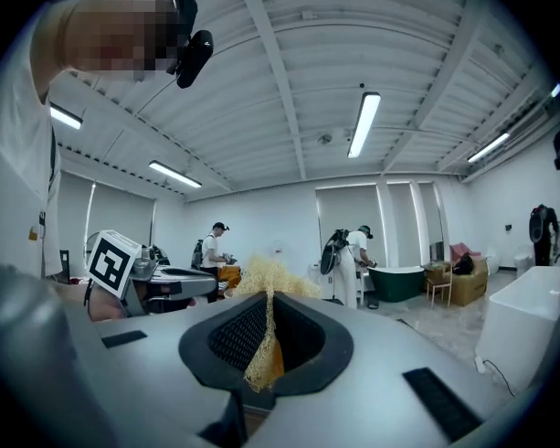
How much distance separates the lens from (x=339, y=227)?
2913 millimetres

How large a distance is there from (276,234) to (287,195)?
0.94 meters

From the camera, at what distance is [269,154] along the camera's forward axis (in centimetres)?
224.8

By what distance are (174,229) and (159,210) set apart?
62.9 cm

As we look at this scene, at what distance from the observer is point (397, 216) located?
8.637ft

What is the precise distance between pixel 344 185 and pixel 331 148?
3.562 feet

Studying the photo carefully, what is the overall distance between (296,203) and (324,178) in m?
0.89

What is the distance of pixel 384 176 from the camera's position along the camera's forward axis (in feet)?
8.92

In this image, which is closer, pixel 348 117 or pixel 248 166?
pixel 348 117

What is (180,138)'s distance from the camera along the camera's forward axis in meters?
1.56

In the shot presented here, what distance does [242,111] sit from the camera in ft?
4.36

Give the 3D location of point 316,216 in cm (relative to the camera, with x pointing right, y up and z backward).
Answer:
(80.4, 17.0, -299.3)

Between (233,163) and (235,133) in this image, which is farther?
(233,163)

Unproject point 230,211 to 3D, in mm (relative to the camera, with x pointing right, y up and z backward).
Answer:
(-1225, 306, -3314)

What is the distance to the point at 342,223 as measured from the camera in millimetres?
2912

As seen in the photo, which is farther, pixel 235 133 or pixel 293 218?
pixel 293 218

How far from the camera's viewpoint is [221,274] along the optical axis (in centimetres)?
289.5

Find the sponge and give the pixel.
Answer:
(269, 280)
